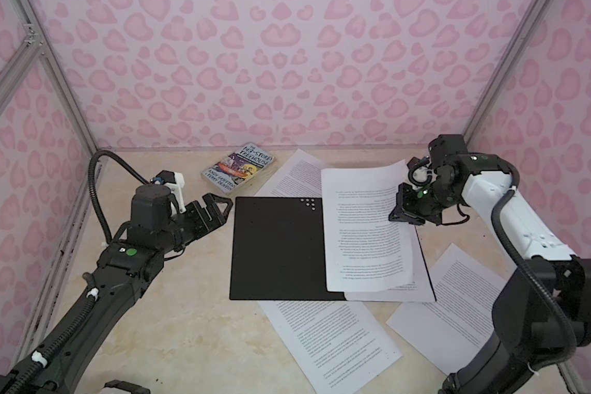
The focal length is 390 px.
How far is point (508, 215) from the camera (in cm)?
54.1
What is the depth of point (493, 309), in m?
0.535
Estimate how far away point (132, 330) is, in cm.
87.5
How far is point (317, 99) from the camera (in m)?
1.134
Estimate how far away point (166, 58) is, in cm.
102.5
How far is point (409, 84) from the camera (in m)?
1.103
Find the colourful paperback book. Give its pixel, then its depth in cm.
(240, 166), 115.9 cm
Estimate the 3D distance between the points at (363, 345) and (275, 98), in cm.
69.0
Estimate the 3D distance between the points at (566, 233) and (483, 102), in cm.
42.6
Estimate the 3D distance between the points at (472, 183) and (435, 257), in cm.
43.3
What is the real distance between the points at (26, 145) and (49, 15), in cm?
32.1
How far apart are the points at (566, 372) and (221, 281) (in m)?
0.799
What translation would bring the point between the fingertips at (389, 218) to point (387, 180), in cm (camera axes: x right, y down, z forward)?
1.4, -8.6, 5.5
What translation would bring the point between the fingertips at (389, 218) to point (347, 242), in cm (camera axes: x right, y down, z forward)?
-9.5, 5.7, 0.1
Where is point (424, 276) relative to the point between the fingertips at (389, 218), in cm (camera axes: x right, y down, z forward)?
11.3, 15.0, 7.5
